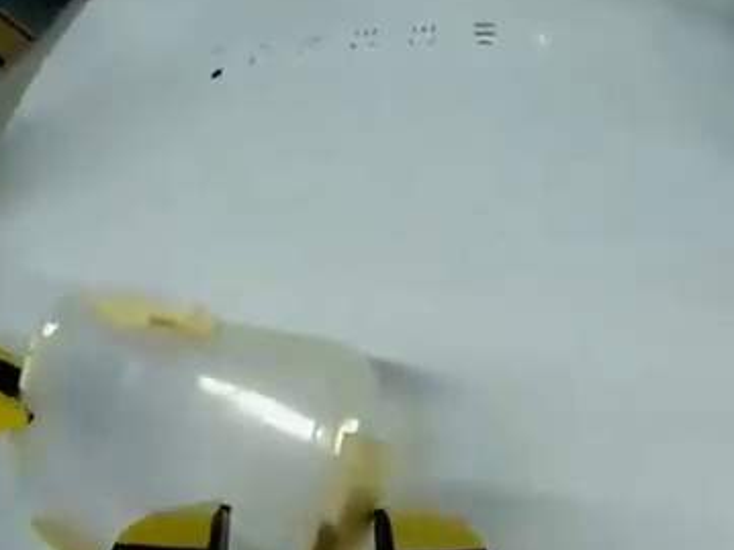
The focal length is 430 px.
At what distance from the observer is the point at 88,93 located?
0.402 metres

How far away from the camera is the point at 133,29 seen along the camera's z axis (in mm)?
431

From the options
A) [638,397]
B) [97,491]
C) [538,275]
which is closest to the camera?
[97,491]

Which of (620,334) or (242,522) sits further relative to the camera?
(620,334)

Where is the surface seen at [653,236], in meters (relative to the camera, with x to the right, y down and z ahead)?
(0.142, -0.023, 0.179)

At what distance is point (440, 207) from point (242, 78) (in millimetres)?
197

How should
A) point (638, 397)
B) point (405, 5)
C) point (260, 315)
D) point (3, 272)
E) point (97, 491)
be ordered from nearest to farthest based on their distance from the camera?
point (97, 491), point (638, 397), point (260, 315), point (405, 5), point (3, 272)

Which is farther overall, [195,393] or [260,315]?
[260,315]

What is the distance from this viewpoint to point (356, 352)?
0.659 feet

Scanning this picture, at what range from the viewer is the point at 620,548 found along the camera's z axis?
0.135 meters

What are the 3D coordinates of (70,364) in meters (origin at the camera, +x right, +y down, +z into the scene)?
(-0.127, 0.037, 0.152)

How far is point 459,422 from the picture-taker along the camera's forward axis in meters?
0.177

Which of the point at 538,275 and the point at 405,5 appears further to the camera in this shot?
the point at 405,5

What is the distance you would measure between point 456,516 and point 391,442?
0.045 m

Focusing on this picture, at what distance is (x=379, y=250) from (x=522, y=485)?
129 mm

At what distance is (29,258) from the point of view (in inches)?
12.68

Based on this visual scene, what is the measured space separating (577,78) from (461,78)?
7.3 cm

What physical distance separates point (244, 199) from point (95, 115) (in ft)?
0.886

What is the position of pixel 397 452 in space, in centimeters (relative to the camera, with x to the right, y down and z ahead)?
(1.5, 7.7, 17.9)

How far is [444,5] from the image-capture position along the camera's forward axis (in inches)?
10.70

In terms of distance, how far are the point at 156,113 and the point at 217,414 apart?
1.004 ft

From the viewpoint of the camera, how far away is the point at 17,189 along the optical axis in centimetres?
38.8

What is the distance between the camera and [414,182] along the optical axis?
0.735 ft
